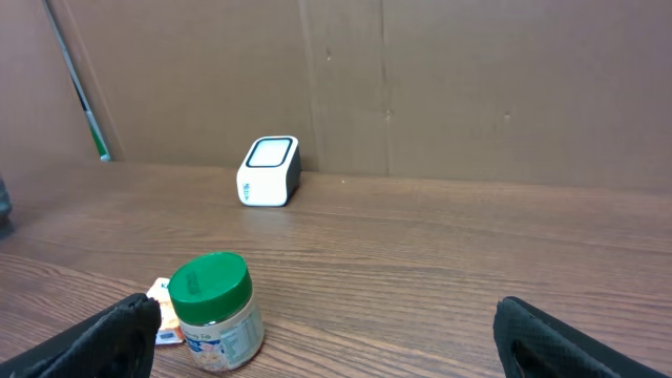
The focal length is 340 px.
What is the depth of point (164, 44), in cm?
73.8
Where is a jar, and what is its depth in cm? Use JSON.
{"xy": [211, 290], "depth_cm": 26.9}
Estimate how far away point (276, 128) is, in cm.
71.1
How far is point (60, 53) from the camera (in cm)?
93.1
